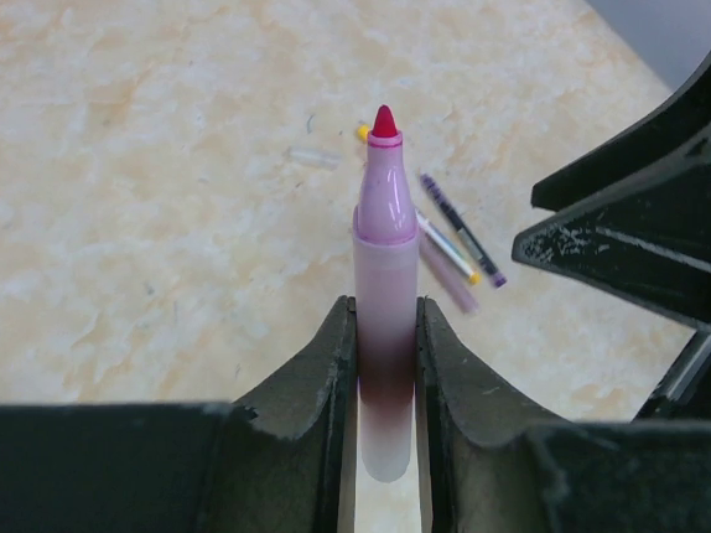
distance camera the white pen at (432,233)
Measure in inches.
17.2 inches
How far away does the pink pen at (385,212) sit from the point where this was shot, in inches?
4.2 inches
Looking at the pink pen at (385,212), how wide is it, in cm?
1.3 centimetres
